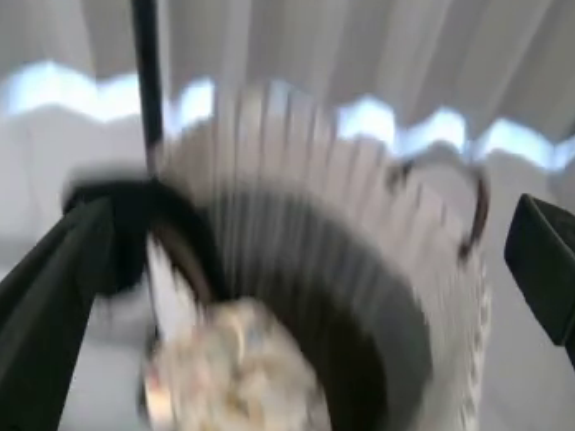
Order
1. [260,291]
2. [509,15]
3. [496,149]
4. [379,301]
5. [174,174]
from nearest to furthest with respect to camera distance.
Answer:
1. [174,174]
2. [379,301]
3. [260,291]
4. [509,15]
5. [496,149]

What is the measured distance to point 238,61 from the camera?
4.084ft

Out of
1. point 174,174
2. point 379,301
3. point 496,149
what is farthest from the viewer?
point 496,149

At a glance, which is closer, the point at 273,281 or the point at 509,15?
the point at 273,281

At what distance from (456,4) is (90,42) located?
808 mm

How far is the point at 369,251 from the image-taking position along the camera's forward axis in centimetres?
76.4

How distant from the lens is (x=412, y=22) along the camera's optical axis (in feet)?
3.815

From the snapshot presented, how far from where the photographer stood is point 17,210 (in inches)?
41.91

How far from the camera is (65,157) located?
1.167m

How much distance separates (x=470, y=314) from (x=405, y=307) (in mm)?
167

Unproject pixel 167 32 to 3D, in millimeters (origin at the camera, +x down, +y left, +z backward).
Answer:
(-403, 264, -1175)

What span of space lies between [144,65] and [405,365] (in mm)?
501

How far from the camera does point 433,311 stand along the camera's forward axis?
665 mm

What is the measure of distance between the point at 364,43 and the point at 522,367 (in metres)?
0.748

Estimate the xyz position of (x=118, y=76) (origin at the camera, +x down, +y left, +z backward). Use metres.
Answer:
(-0.337, 0.413, -1.294)

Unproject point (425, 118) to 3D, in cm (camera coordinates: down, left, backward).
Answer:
(-24.4, -34.6, -136.3)

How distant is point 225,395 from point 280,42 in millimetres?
944

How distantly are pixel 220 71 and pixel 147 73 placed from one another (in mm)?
698

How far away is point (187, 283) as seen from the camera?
0.483 m

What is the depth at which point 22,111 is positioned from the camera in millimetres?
1230

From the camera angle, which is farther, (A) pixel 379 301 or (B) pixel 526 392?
(B) pixel 526 392

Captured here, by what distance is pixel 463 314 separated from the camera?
58.2 centimetres

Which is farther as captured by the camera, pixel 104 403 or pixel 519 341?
pixel 519 341
